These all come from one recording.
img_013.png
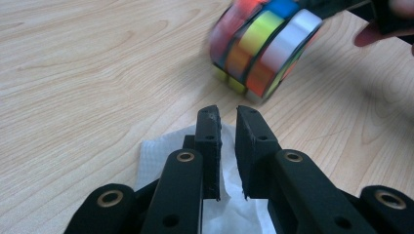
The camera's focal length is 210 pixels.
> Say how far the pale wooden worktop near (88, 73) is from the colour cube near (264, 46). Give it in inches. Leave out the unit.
5.4
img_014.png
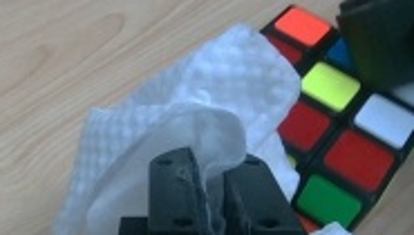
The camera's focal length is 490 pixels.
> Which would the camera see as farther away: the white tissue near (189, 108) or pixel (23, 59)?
pixel (23, 59)
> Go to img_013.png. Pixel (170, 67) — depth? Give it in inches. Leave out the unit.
7.5
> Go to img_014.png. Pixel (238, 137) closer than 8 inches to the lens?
yes
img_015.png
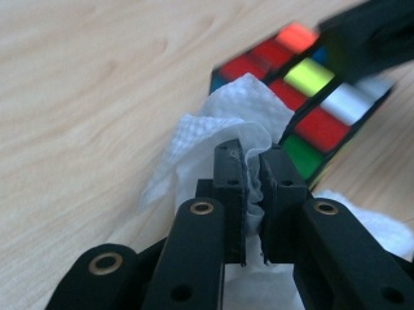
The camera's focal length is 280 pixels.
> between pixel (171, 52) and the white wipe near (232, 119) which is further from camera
pixel (171, 52)
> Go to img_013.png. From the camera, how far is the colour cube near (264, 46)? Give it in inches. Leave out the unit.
5.5
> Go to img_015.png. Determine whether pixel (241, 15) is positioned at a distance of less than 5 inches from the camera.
no
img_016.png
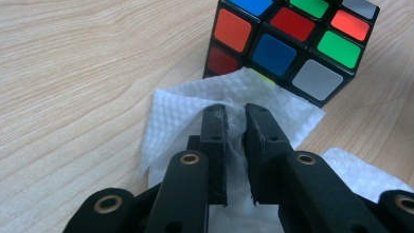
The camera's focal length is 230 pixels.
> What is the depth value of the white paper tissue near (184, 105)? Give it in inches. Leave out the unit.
4.0
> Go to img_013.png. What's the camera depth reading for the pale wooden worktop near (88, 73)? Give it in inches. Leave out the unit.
6.7
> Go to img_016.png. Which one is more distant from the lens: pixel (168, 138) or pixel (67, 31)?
pixel (67, 31)
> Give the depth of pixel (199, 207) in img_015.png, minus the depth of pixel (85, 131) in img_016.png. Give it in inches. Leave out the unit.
-1.6
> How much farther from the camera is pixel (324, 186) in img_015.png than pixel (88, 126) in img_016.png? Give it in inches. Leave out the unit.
1.5
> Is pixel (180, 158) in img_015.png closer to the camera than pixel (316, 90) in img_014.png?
yes
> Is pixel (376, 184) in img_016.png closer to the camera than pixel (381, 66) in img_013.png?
yes
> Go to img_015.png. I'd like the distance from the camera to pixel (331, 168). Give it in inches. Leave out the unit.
6.1
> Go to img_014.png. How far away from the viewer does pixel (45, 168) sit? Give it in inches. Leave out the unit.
6.9
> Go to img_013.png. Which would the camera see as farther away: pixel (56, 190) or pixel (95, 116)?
pixel (95, 116)
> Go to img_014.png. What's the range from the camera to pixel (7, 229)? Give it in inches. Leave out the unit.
6.2
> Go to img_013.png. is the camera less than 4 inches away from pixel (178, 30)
no
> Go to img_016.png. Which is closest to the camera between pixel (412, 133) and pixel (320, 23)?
pixel (320, 23)
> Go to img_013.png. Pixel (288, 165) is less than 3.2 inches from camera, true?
yes
